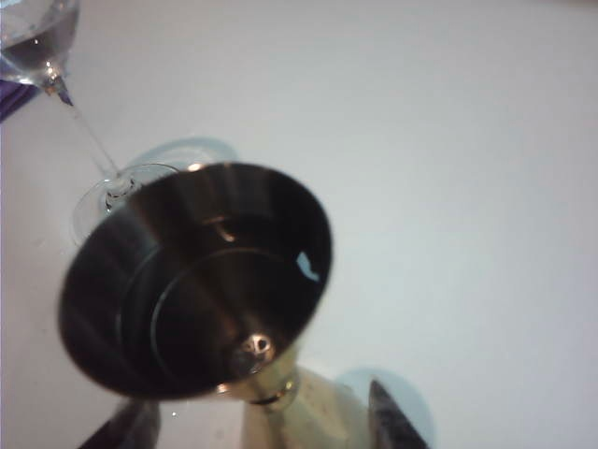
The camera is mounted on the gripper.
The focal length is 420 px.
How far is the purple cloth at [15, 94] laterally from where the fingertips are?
24.3cm left, more or less.

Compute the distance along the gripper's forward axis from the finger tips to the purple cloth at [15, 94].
29.9cm along the approach axis.

